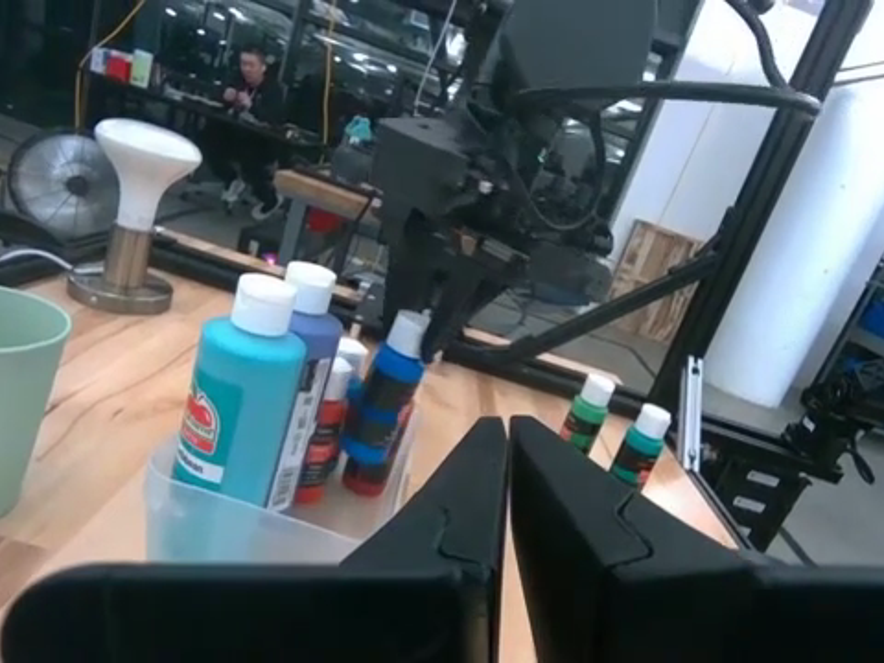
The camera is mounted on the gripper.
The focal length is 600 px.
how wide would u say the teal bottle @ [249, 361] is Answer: Close to 4.9 cm.
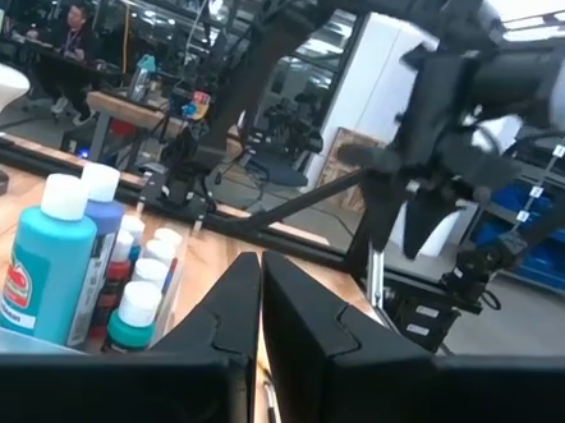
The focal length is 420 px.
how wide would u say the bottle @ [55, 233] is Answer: Close to 4.9 cm.
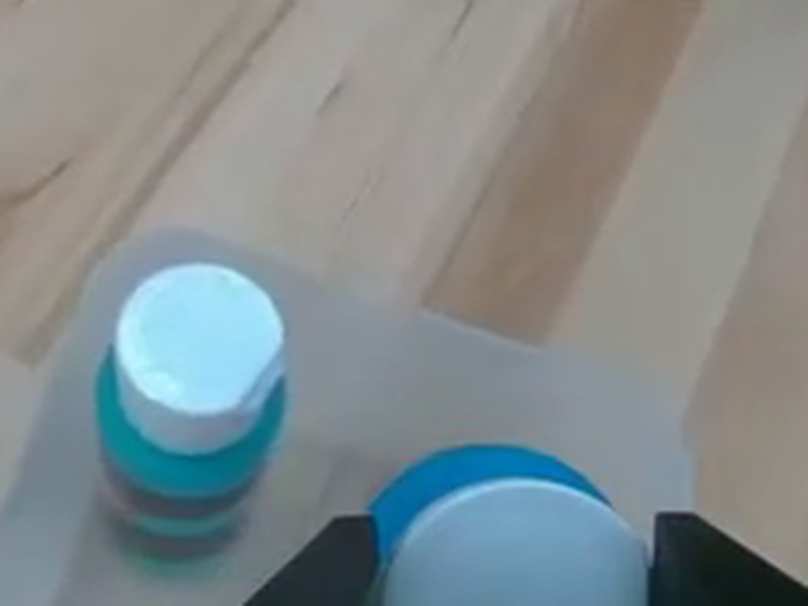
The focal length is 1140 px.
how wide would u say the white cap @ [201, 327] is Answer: Close to 2.6 cm.
